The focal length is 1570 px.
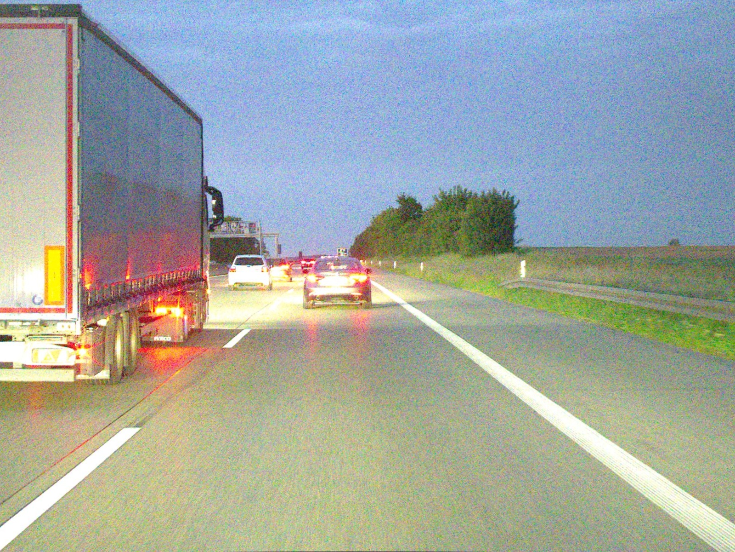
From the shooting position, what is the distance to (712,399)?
16.8m

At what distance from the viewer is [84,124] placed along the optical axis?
47.9 ft

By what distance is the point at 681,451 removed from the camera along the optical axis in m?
12.5

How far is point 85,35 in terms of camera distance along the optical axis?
14231 millimetres

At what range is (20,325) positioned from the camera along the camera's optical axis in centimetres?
1392

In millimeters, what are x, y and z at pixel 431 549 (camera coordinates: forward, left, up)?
(8443, -343, -1455)

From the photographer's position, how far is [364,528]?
9007 millimetres

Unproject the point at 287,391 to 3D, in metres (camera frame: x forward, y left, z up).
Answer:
(17.96, 0.92, -1.30)

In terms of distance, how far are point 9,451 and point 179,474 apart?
91.6 inches

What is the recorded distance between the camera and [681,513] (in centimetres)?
944

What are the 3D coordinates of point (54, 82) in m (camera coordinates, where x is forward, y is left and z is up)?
(13.90, 2.77, 1.70)

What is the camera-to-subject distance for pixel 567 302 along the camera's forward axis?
42569 mm

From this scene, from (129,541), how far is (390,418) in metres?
6.63

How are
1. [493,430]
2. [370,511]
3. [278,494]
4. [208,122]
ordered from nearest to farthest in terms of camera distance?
[370,511] < [278,494] < [493,430] < [208,122]

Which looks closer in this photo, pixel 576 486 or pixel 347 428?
pixel 576 486

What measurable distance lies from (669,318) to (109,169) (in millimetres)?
15782

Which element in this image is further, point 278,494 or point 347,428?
point 347,428

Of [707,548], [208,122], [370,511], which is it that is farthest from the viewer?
[208,122]

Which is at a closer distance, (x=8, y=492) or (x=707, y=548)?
(x=707, y=548)

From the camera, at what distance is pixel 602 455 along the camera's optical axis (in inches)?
477

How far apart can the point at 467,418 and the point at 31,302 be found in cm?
420

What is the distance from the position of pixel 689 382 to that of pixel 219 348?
8978mm

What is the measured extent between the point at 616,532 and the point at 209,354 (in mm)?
15996
